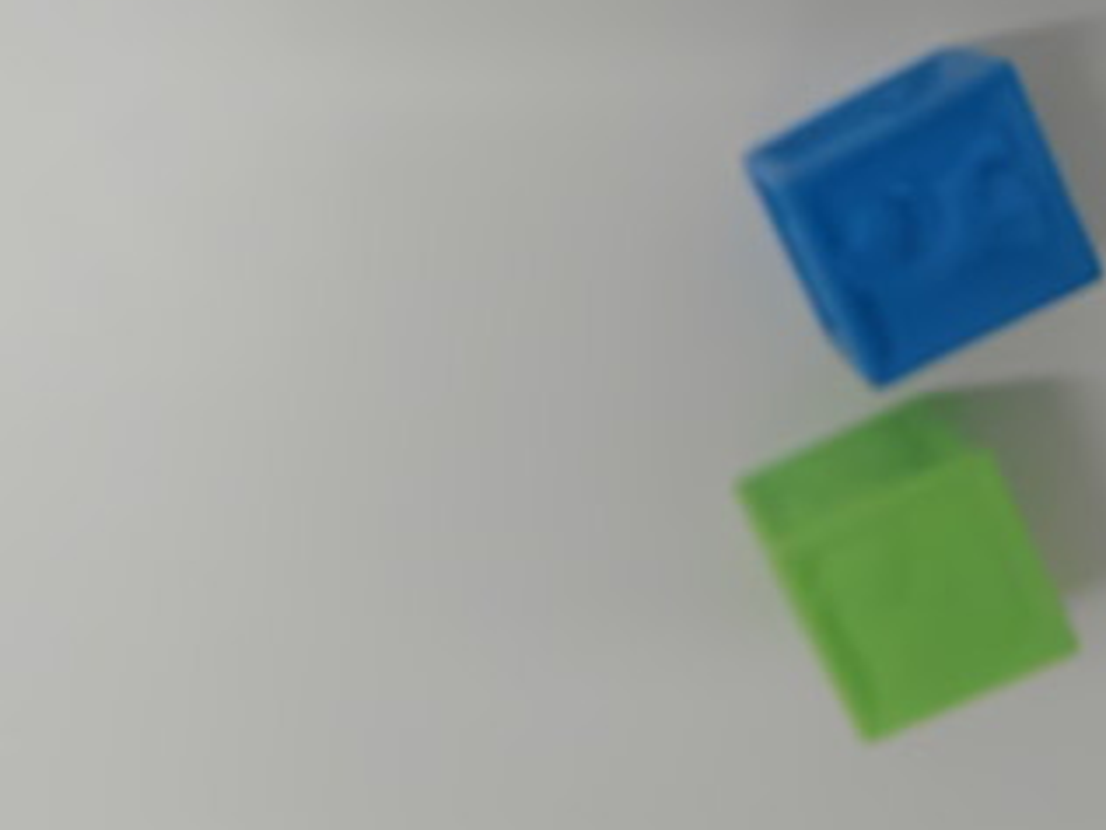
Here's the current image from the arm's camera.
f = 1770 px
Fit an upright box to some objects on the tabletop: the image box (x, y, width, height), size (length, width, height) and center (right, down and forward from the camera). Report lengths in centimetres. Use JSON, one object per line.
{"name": "blue cube", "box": [749, 49, 353, 336], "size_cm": [5.8, 5.7, 4.9], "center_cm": [8.0, -4.7, 42.1]}
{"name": "green cube", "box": [738, 399, 336, 340], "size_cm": [6.2, 5.4, 5.0], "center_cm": [8.2, 3.3, 43.9]}

